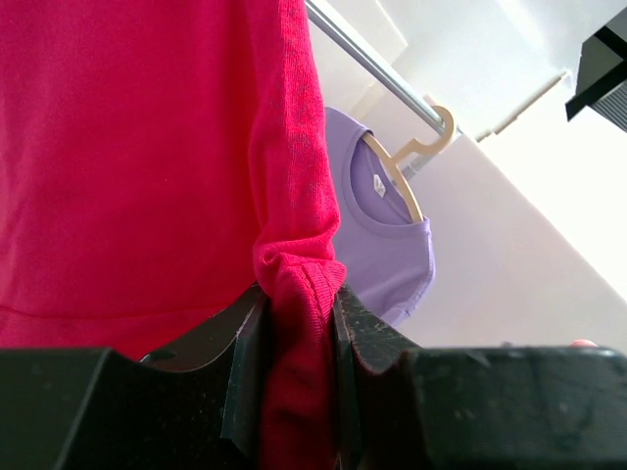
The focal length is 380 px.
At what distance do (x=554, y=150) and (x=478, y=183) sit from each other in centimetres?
126.0

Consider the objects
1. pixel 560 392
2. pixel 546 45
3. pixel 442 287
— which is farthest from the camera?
pixel 546 45

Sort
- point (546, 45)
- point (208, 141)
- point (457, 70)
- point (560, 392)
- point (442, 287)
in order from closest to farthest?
point (560, 392) < point (208, 141) < point (442, 287) < point (457, 70) < point (546, 45)

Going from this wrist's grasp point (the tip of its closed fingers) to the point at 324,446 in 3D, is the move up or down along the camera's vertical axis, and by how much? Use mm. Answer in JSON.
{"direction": "down", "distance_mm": 39}

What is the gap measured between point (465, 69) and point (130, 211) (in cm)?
110.5

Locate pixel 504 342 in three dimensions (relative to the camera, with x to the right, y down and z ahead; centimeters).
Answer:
(35.3, 19.1, 71.5)

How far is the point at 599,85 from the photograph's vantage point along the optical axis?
118.69 inches

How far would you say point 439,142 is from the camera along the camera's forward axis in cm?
58.6

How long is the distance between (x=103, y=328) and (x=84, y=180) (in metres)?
0.058

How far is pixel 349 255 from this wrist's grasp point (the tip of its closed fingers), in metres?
0.526

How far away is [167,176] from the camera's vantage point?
0.145 metres

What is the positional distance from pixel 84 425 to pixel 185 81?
136 mm

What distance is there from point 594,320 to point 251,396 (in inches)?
28.97

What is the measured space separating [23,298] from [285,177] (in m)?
0.119

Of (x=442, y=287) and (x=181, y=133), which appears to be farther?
(x=442, y=287)

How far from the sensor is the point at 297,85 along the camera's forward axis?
0.119 metres

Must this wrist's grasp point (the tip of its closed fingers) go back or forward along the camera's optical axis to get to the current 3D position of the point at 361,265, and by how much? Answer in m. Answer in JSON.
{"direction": "forward", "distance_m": 0.499}

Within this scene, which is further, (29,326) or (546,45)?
(546,45)

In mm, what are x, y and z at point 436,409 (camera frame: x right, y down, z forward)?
(10, 14, 31)

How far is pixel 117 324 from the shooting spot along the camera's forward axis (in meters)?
0.148

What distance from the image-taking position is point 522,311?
2.293ft

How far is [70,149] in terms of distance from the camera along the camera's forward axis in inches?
5.81

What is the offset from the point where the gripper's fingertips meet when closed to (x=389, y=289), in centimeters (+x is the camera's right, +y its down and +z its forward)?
(11.9, 5.9, 44.5)

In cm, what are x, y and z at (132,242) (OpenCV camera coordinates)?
(-7.0, 0.1, 14.6)

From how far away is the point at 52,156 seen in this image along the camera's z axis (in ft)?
0.484

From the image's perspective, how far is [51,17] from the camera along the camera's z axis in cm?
14.7

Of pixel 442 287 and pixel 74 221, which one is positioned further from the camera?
pixel 442 287
